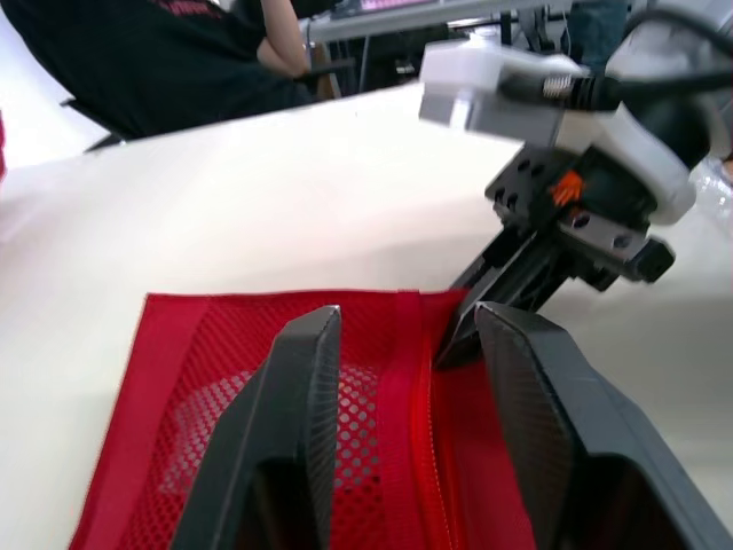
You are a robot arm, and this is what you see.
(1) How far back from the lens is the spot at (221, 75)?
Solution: 868 millimeters.
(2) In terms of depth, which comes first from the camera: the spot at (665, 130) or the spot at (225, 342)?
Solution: The spot at (665, 130).
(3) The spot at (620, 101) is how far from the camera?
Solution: 140 millimeters.
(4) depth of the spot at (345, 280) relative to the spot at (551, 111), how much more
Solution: 120 millimeters.
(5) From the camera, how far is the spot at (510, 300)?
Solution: 173 millimeters.
